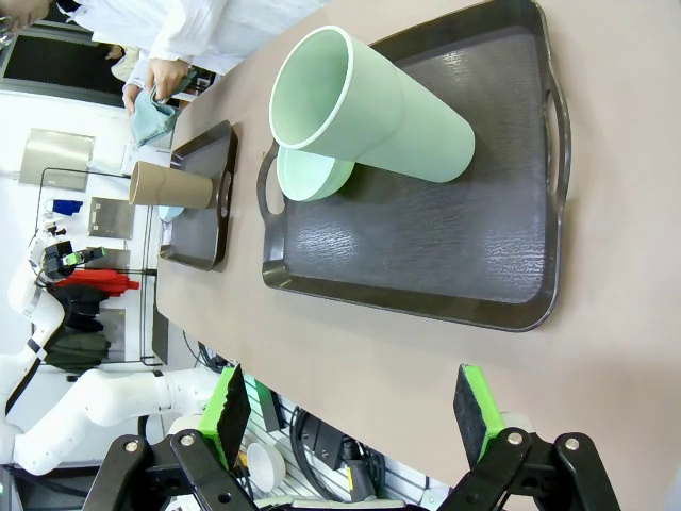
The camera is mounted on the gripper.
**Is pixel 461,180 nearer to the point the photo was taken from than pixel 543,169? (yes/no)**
No.

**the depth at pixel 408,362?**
364 millimetres.

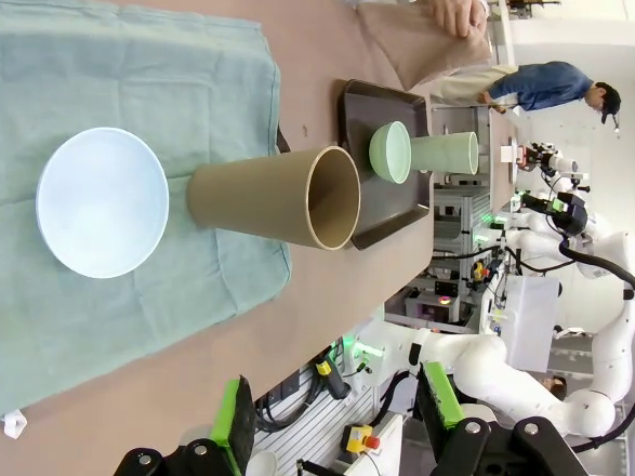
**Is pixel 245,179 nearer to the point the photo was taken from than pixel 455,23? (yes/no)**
Yes.

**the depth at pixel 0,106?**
216 millimetres.

